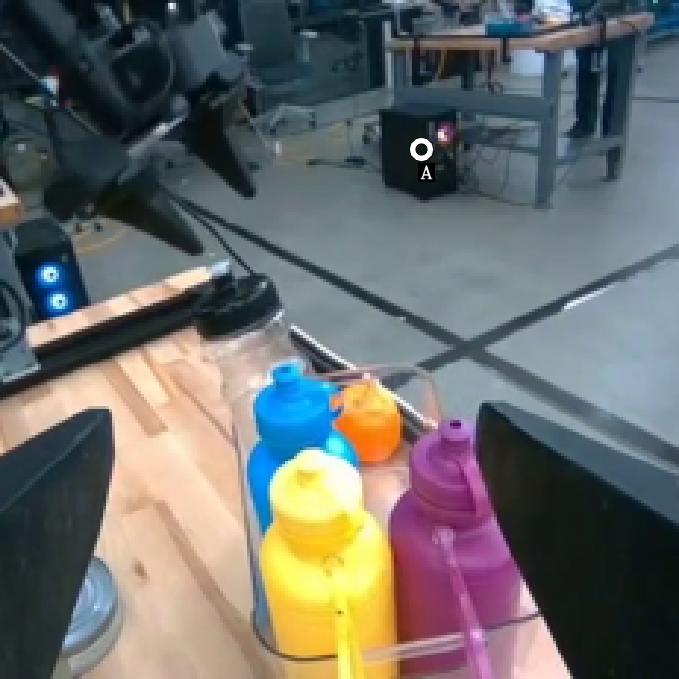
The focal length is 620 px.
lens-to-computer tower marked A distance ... 3.43 m
